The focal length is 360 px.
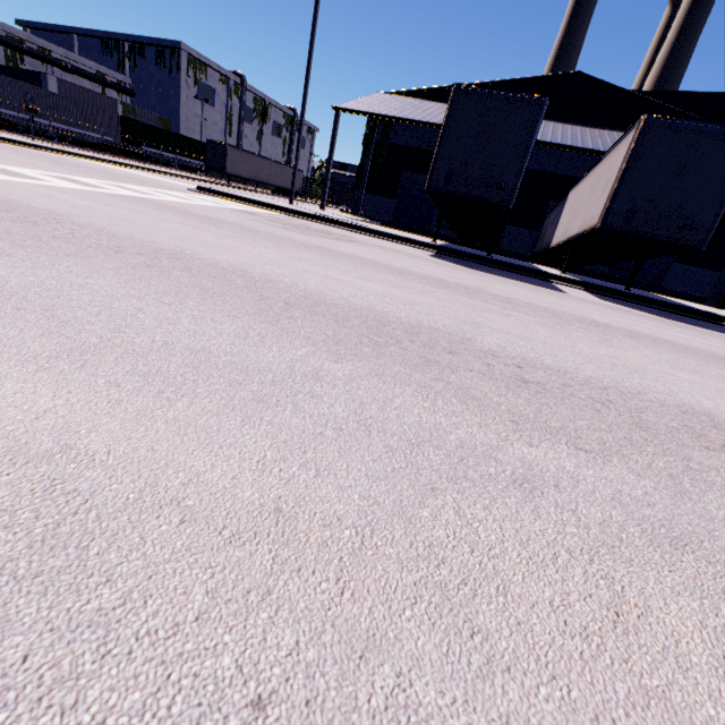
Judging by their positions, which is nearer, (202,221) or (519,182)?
(202,221)

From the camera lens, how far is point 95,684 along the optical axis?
64 cm

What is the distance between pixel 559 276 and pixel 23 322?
13.7 meters

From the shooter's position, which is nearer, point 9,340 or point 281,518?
point 281,518

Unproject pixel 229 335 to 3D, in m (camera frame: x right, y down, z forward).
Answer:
(-0.80, -0.16, 2.17)

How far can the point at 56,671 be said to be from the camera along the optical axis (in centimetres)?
64

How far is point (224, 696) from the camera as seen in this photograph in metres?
0.66

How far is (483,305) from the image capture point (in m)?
5.11

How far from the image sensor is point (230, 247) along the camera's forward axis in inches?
195

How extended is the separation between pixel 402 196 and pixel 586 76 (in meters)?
12.2

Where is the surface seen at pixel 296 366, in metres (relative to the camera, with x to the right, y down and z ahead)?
(-0.36, 0.02, 1.99)

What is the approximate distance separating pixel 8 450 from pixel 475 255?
13.6 meters

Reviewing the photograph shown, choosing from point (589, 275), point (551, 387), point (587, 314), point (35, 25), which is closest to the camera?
point (551, 387)

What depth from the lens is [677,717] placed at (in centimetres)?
79

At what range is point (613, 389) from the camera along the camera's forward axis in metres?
2.85

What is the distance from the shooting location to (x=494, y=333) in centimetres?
369

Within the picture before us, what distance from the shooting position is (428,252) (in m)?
12.8

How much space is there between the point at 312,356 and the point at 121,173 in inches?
764

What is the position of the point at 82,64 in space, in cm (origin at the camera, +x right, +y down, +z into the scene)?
(-3664, -3901, 4738)

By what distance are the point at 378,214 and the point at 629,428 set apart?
1080 inches

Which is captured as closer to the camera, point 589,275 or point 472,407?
point 472,407

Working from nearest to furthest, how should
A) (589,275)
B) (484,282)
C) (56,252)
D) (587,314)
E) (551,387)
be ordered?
1. (551,387)
2. (56,252)
3. (587,314)
4. (484,282)
5. (589,275)

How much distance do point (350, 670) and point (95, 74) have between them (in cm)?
7305
